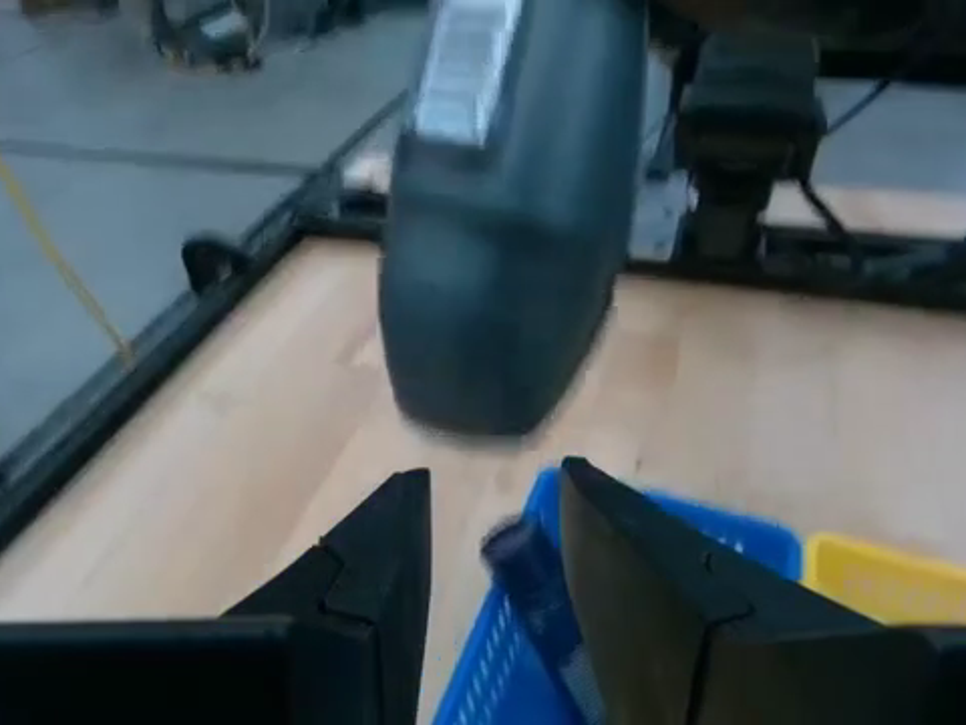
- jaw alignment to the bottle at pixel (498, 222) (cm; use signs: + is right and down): [+0.1, -4.2]
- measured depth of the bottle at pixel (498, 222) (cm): 10.4
